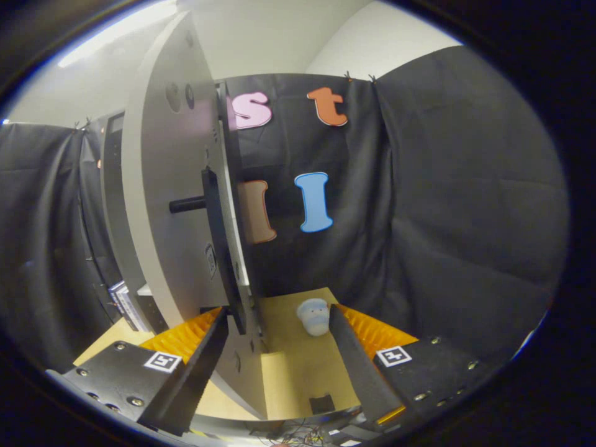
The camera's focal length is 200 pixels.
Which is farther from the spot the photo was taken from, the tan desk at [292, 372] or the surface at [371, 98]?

surface at [371, 98]

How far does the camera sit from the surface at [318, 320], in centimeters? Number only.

49.2

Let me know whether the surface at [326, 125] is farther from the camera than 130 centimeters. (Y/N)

N.

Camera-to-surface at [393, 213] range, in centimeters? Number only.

80.4

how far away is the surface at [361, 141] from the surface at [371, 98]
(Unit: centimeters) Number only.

28.7

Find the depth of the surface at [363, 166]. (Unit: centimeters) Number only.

74.9

